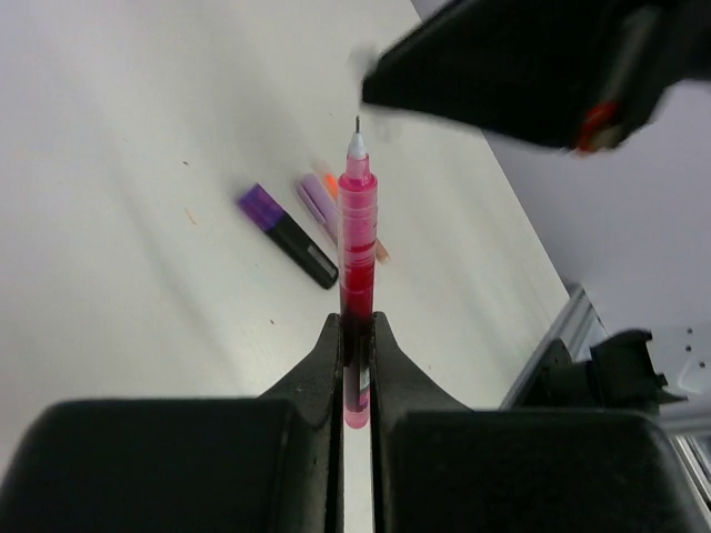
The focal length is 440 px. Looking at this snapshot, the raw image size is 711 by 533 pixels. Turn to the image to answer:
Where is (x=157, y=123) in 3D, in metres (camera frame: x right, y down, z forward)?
(-0.154, -0.109, 0.324)

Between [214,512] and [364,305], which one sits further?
[364,305]

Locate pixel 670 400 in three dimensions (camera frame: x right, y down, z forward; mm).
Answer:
(320, 137, 446)

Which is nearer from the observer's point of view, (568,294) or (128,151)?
(128,151)

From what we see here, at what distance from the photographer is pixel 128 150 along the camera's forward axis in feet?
0.990

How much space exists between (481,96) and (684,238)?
69.3 centimetres

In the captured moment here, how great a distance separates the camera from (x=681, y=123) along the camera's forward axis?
2.089ft

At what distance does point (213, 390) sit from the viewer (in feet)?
0.927

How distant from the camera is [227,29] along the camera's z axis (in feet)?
1.357

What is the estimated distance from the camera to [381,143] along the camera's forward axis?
1.712 feet

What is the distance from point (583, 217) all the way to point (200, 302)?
27.08 inches

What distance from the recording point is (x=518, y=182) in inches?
31.62

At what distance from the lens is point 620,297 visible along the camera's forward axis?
765 mm

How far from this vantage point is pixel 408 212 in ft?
1.662

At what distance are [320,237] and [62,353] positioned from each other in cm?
21.8

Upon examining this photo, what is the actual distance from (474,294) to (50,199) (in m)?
0.439

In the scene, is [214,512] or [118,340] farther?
[118,340]
